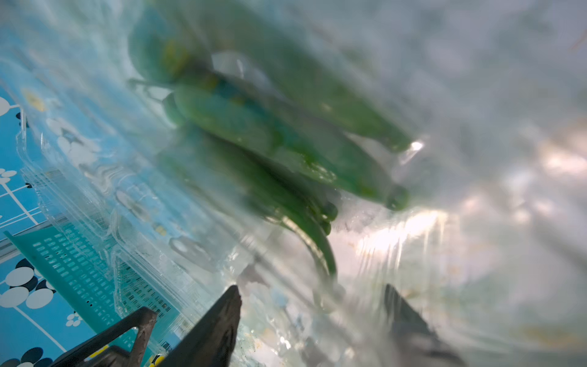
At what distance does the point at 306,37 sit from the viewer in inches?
3.52

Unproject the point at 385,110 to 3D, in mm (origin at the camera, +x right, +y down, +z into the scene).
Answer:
(36, -28, 90)

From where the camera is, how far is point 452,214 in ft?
0.318

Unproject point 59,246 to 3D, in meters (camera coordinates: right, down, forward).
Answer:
(-0.691, 0.176, 0.582)

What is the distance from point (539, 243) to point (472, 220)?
0.080 feet

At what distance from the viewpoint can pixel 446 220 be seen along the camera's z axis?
9.9 cm

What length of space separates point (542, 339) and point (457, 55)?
13.6cm

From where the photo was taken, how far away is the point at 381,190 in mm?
106

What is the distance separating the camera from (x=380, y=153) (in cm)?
9.9

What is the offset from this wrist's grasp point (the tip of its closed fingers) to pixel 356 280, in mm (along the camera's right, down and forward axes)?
(36, 14, 47)

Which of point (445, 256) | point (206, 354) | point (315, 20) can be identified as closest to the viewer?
point (206, 354)

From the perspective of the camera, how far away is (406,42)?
78 millimetres

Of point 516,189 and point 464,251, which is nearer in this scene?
point 516,189

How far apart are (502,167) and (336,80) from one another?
0.244 ft

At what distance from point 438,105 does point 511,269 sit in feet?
0.263

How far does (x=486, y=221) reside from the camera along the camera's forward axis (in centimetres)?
9.1

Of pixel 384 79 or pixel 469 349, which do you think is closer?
pixel 384 79

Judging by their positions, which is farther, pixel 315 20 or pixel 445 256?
pixel 445 256

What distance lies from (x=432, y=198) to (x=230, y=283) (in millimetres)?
229

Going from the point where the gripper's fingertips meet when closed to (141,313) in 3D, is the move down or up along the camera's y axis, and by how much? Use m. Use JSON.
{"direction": "down", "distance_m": 0.060}

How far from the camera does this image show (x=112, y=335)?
17.3cm

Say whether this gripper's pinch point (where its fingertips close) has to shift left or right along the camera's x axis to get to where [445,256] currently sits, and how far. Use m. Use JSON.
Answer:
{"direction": "right", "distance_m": 0.074}

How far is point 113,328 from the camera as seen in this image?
17.5 cm

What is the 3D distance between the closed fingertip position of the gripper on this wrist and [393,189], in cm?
6.6

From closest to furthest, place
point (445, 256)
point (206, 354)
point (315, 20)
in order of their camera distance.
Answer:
point (206, 354) < point (315, 20) < point (445, 256)

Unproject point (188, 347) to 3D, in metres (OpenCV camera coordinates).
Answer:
(-0.034, 0.046, 0.060)

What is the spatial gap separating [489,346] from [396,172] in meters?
0.112
